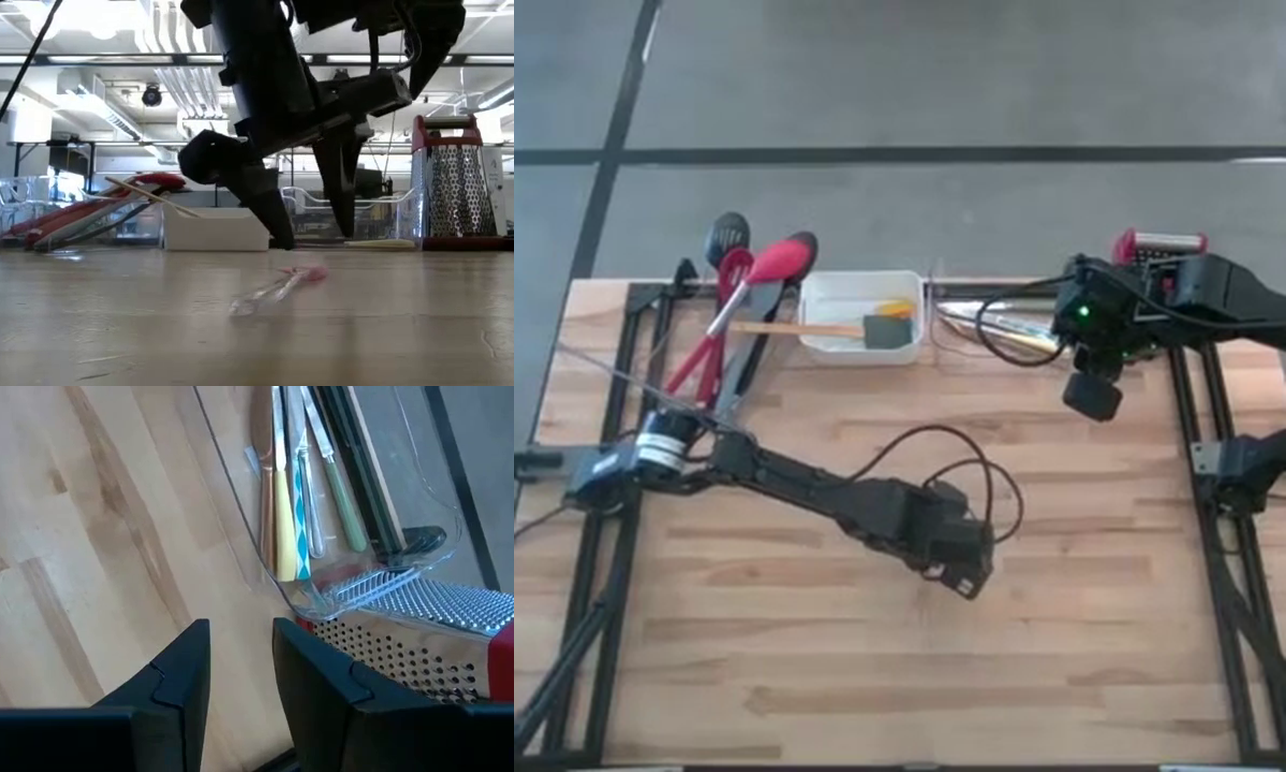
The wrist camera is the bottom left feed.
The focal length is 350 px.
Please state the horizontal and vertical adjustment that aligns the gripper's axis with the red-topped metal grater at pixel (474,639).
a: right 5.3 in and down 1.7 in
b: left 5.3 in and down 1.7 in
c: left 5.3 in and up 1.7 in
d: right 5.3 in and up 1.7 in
a

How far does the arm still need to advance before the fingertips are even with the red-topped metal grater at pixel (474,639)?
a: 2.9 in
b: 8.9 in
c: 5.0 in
a

